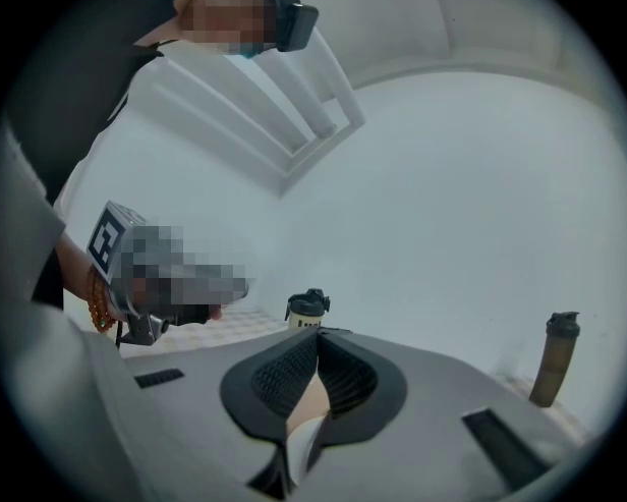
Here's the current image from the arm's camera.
<question>Depth estimate for point (x=373, y=130), please.
A) 98.2 centimetres B) 66.5 centimetres</question>
<answer>B) 66.5 centimetres</answer>
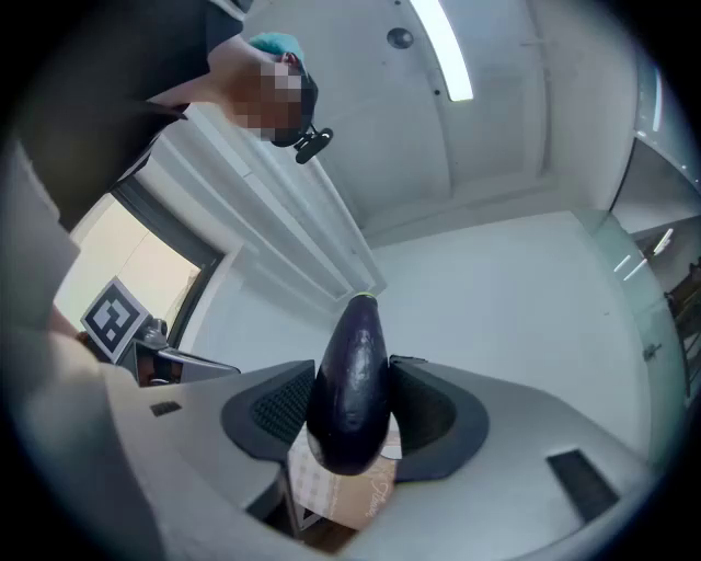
<question>Depth estimate for point (x=376, y=290), please.
A) 152.1 centimetres B) 87.7 centimetres</question>
<answer>A) 152.1 centimetres</answer>
